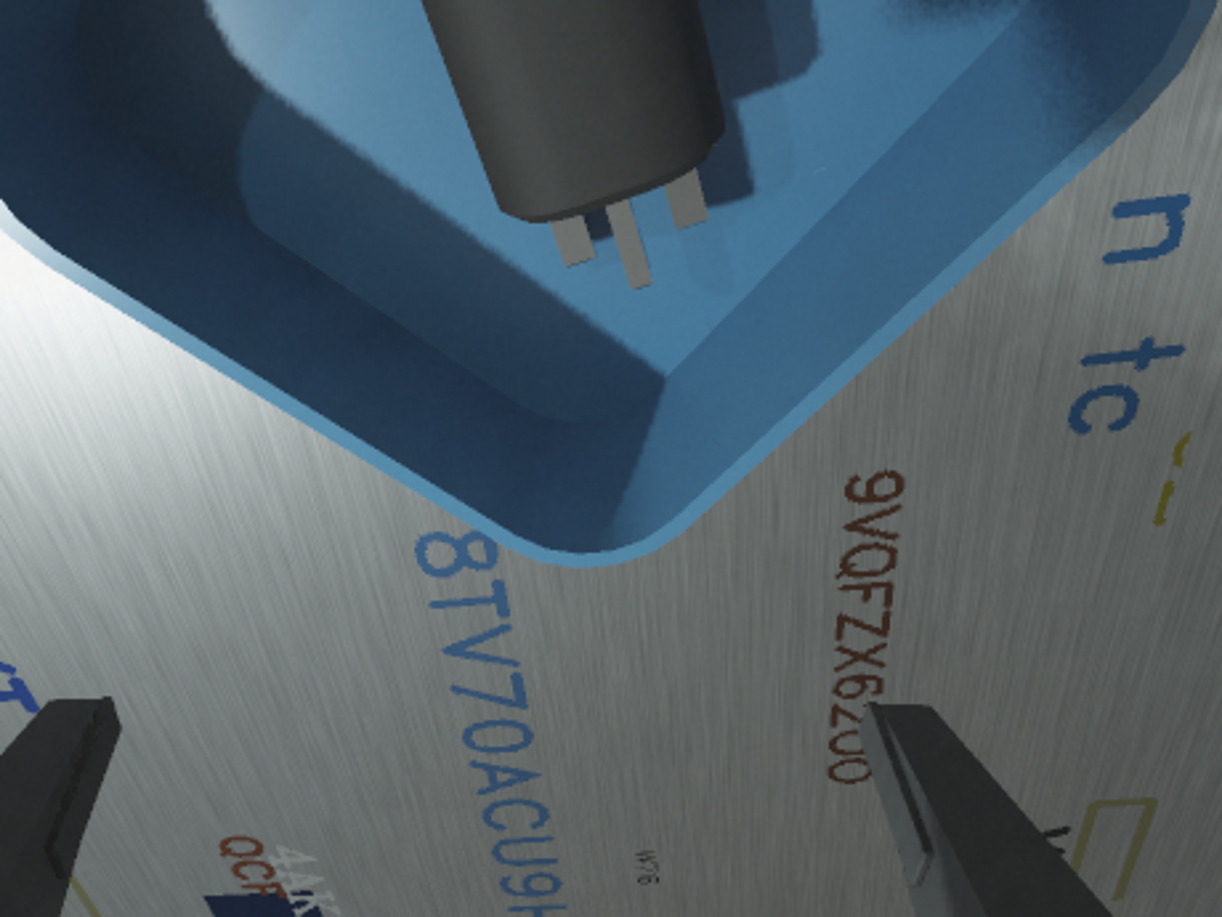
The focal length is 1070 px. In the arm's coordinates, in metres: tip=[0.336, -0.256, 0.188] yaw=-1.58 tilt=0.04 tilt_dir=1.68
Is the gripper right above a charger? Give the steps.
Charger: at (577, 73)
Going straight down, the gripper lands at: (520, 215)
Offset right in the picture ≈ 0.009 m
Offset up in the picture ≈ 0.035 m
Picture right, in the arm's axes = (cos(yaw), sin(yaw)) = (cos(-1.58), sin(-1.58)) = (-0.009, -1.000)
Picture up, in the arm's axes = (-sin(yaw), cos(yaw)) = (1.000, -0.009)
Move = offset right × picture right + offset up × picture up = 0.009 × (-0.009, -1.000) + 0.035 × (1.000, -0.009) = (0.035, -0.009) m
Goal = tip + move = (0.336, -0.256) + (0.035, -0.009) = (0.371, -0.265) m
Distance to move = √(0.035² + (-0.009)²) = 0.036 m
Lined up (within 0.02 m)? 0.036 ≥ 0.02, so no
